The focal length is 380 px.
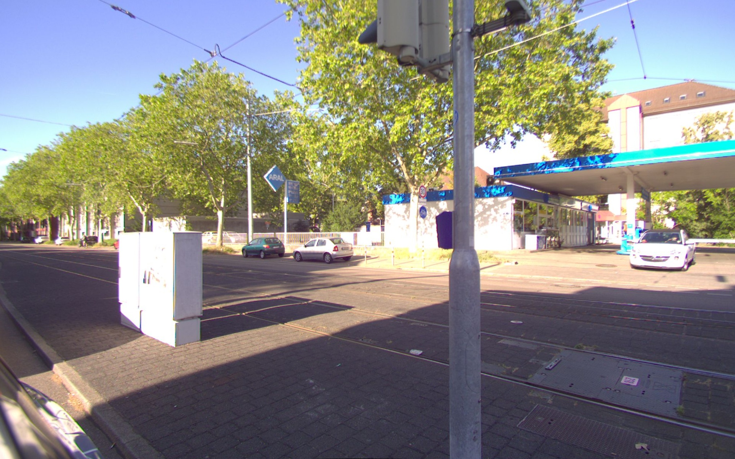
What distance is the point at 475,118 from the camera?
192cm

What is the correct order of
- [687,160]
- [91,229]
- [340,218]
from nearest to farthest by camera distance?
1. [687,160]
2. [340,218]
3. [91,229]

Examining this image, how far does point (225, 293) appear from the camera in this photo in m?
8.97

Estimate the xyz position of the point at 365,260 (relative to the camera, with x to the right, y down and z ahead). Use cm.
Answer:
(18, 184, 2225)

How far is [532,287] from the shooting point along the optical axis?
10.2m

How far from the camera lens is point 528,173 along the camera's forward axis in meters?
21.9

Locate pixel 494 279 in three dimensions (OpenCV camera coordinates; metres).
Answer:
(4.47, 1.67, 12.87)

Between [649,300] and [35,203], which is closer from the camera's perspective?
[649,300]

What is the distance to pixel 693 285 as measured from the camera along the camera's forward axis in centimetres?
1112

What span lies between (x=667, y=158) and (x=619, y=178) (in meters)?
6.55

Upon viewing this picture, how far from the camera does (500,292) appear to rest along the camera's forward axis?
8910 millimetres

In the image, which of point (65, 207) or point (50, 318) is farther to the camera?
point (65, 207)

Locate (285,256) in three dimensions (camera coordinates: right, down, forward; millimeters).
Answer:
(-5586, 2007, 27905)

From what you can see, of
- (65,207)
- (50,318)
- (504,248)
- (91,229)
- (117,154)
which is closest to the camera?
(50,318)

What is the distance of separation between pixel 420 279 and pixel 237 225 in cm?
4214

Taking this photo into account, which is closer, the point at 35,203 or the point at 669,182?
the point at 669,182

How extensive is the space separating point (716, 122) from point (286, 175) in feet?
155

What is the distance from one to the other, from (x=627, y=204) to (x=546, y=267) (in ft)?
141

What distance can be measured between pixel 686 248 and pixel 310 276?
44.8 feet

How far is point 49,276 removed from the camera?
13.6 metres

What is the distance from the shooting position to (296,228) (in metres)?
54.7

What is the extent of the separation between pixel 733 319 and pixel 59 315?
11.1 m

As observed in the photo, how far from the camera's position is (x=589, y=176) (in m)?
22.7
